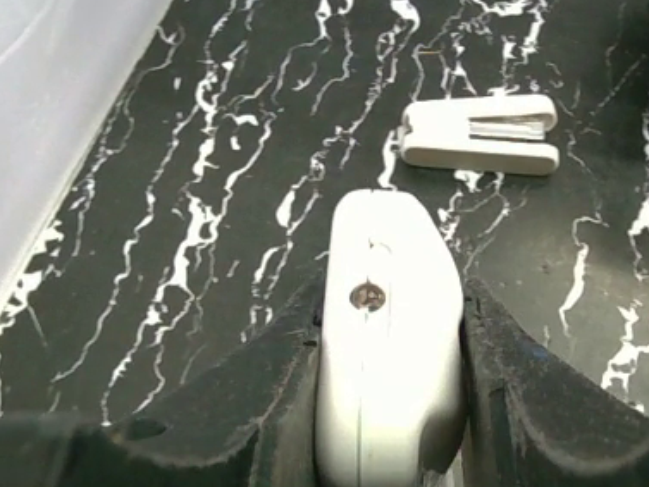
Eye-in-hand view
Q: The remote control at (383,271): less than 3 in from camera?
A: no
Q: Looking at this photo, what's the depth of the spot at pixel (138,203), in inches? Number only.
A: 20.6
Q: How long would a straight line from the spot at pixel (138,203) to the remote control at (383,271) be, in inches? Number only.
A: 16.9
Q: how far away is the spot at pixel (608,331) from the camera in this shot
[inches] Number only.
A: 18.0
